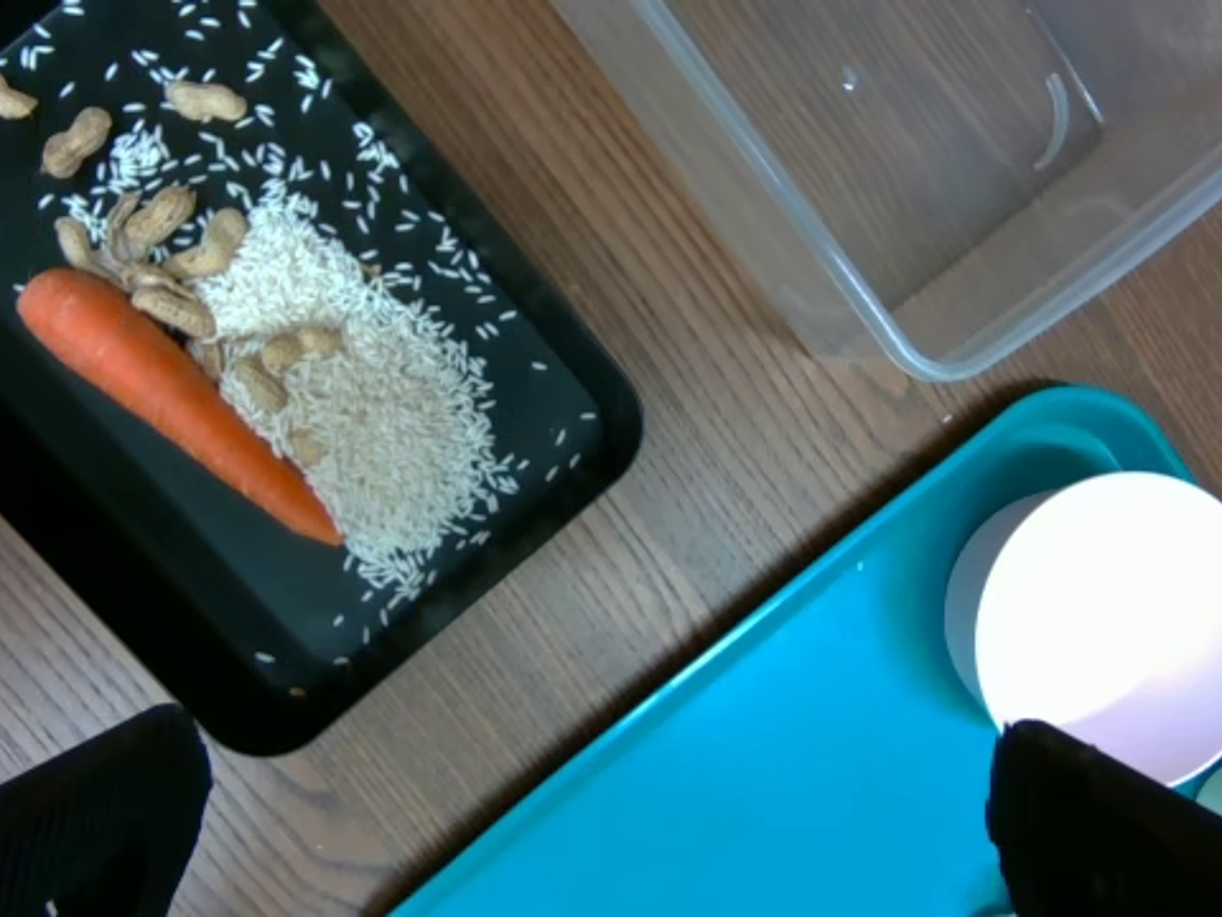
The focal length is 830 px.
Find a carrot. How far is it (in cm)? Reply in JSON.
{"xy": [103, 340], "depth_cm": 27.9}
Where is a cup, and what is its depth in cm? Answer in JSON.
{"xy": [1111, 599], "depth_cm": 33.2}
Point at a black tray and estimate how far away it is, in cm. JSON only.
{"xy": [194, 576], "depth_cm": 31.0}
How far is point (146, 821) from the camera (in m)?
0.08
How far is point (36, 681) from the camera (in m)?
0.31
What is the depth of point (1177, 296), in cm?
34.8
